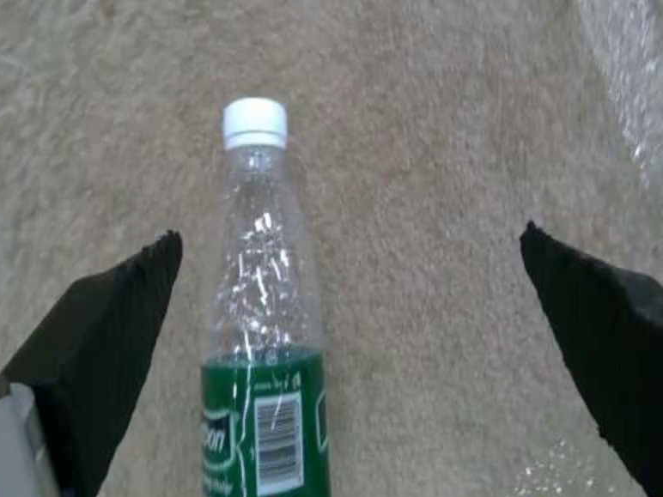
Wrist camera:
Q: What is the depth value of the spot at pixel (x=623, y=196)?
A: 258 millimeters
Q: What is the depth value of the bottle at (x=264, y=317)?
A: 193 millimeters
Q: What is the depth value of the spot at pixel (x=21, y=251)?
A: 223 millimeters
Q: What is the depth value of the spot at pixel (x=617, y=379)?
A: 94 millimeters
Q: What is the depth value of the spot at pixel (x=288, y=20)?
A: 233 millimeters
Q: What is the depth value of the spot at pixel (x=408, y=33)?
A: 240 millimeters
